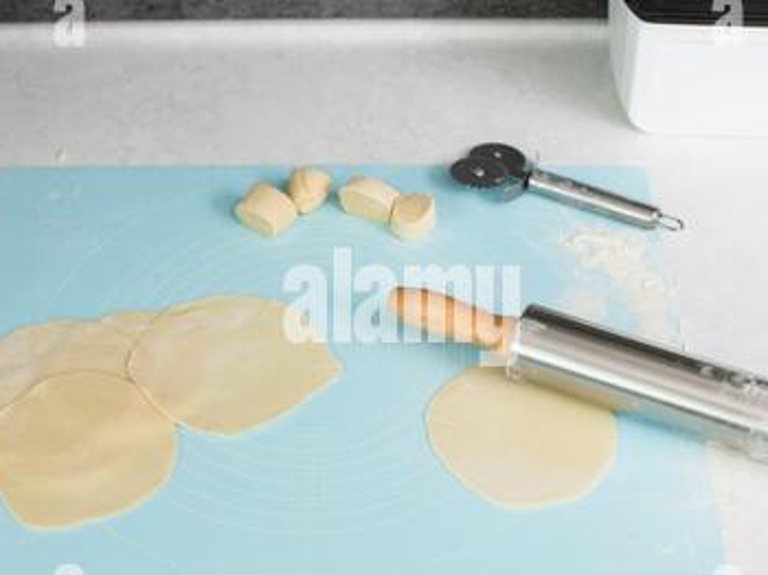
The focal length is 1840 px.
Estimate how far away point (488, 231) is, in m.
1.390
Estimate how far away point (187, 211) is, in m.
1.412
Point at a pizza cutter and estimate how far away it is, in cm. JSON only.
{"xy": [551, 185], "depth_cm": 140.9}
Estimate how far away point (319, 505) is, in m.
1.216
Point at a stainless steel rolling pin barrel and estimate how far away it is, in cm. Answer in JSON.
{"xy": [670, 387], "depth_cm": 123.7}
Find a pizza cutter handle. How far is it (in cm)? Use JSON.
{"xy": [600, 200], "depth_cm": 139.6}
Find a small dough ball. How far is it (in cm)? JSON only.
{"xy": [266, 209], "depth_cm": 138.2}
